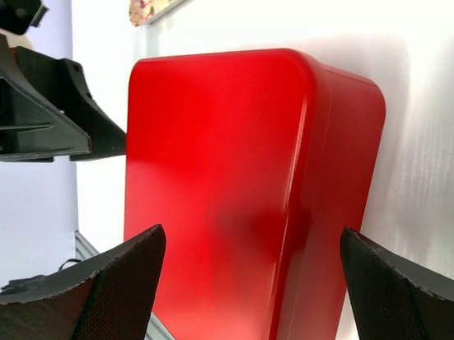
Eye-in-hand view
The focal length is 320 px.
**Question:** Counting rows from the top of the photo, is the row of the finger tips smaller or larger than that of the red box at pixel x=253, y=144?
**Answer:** larger

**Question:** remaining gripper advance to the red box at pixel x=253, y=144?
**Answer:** 3.1 cm

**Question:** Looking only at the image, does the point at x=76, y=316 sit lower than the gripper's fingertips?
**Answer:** yes

